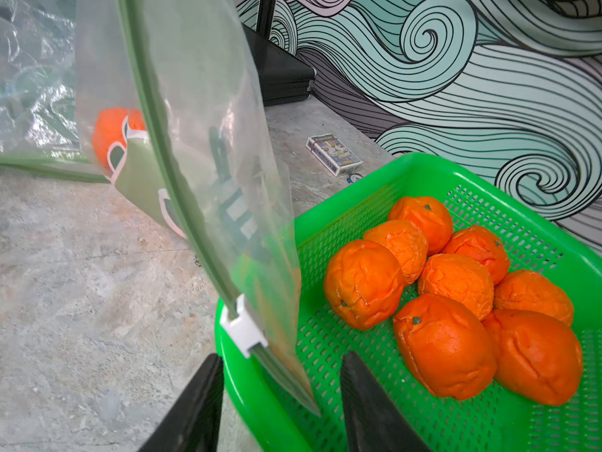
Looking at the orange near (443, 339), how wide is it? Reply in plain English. Around 0.069 m across.
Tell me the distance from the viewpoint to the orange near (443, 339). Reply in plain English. 0.212 m.
